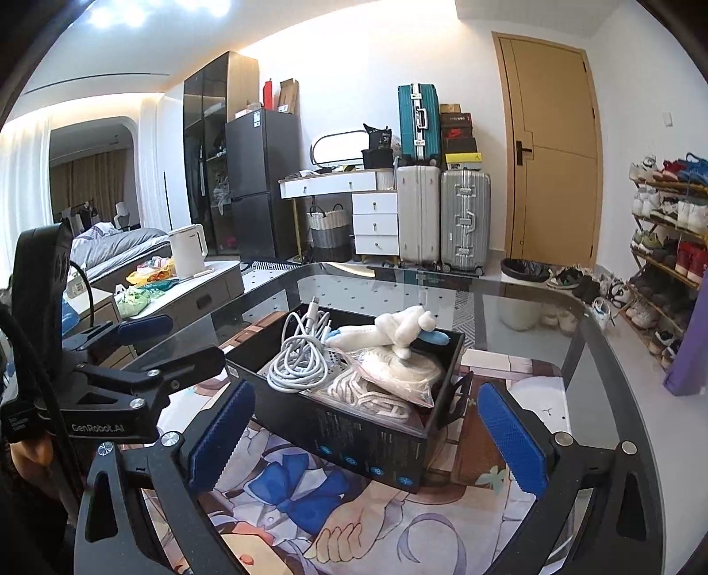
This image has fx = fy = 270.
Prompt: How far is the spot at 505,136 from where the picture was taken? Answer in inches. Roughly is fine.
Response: 65 inches, roughly.

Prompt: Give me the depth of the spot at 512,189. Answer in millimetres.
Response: That's 1842 millimetres.

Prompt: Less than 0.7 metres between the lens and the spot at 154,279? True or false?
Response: False.

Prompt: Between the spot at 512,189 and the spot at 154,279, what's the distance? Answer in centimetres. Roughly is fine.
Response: Estimated: 249 centimetres.

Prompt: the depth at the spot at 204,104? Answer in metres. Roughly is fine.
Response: Approximately 1.87 metres.

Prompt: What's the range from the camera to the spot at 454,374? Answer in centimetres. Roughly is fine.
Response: The depth is 19 centimetres.

